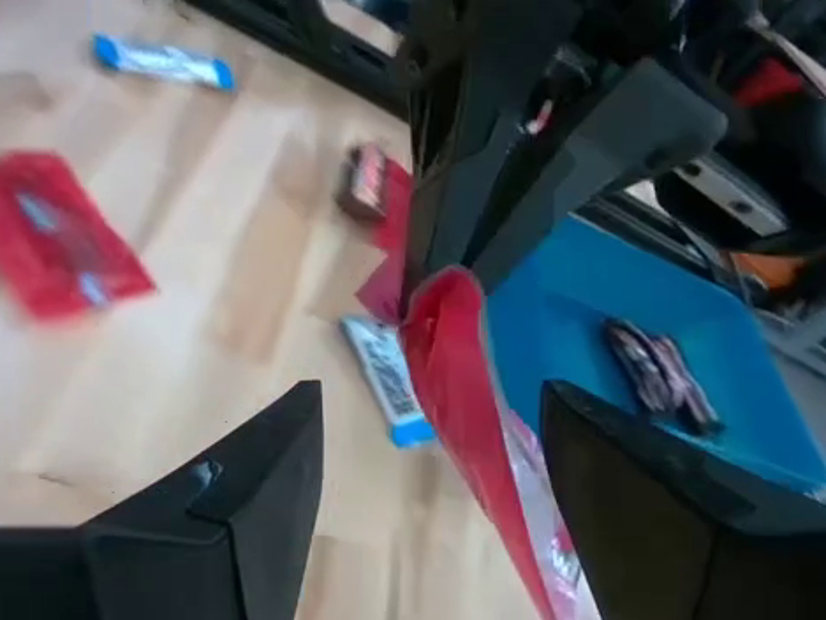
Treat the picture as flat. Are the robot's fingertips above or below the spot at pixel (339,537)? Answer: In the picture, the robot's fingertips are above the spot at pixel (339,537).
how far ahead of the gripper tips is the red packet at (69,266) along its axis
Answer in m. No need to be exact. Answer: Looks like 0.18m.
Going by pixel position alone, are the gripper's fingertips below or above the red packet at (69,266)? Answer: The gripper's fingertips appear below the red packet at (69,266) in the picture.
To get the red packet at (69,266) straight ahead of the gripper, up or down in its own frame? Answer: You'd move down.
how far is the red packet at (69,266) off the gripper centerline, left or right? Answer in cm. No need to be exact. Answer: Approximately 17cm left.
